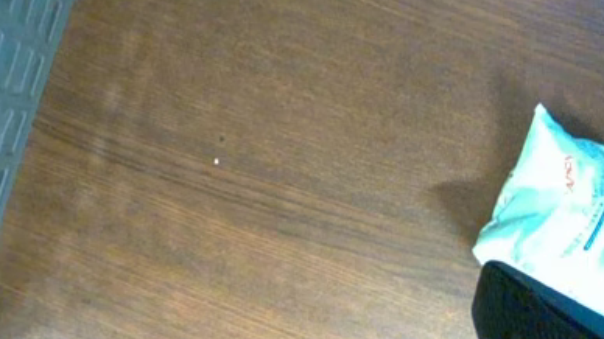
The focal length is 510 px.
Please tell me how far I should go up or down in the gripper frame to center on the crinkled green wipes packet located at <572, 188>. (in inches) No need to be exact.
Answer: down by 4 in
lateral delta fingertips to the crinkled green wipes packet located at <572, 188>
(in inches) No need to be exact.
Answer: right by 8 in
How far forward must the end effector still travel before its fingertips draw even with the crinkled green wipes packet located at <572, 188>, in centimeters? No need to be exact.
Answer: 18 cm
